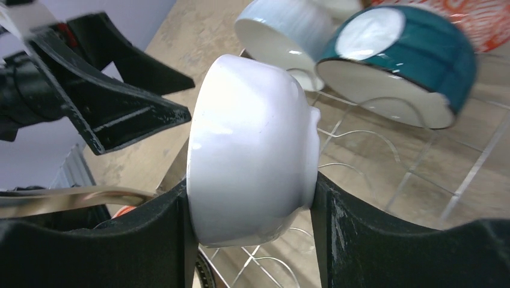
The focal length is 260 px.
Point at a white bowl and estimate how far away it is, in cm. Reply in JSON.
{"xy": [254, 146], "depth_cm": 10.2}
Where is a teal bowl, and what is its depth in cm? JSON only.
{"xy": [397, 63], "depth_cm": 15.3}
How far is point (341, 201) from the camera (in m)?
0.10
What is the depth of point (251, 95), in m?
0.11
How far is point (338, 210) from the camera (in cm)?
8.9
